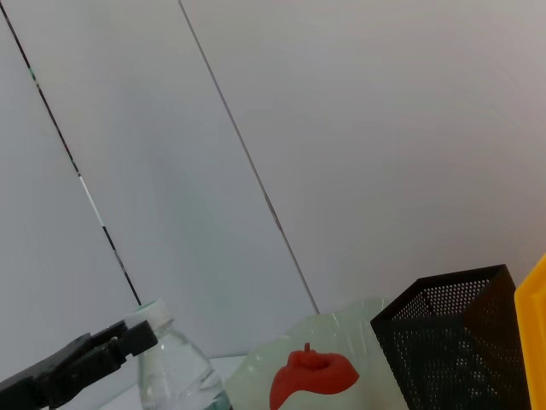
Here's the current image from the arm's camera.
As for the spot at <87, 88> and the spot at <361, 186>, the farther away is the spot at <87, 88>.
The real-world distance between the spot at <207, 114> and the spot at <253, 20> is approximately 14 cm.
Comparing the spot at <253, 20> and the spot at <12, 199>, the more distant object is the spot at <12, 199>.
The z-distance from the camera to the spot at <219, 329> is 82 cm.
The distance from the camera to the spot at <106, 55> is 77 cm.
